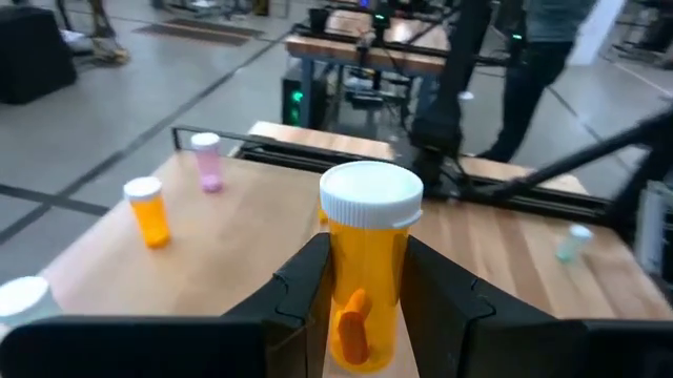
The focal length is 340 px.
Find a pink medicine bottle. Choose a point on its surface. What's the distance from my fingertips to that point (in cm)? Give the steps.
Where the fingertips would meet: pixel (370, 251), depth: about 11.0 cm
Pink medicine bottle: pixel (206, 140), depth: about 35.7 cm
Forward = object depth - fingertip depth = 35.7 - 11.0 = 24.7 cm
Right of the fingertips: about -14.9 cm
Down from the fingertips: about -7.3 cm
Straight-line distance = sqrt(forward^2 + right^2 + down^2) = sqrt(24.7^2 + (-14.9)^2 + (-7.3)^2) = 29.8 cm
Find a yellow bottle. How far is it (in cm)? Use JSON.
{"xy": [143, 187], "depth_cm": 27.9}
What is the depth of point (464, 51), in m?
0.58
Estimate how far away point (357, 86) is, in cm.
272.3
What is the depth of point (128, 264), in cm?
28.8
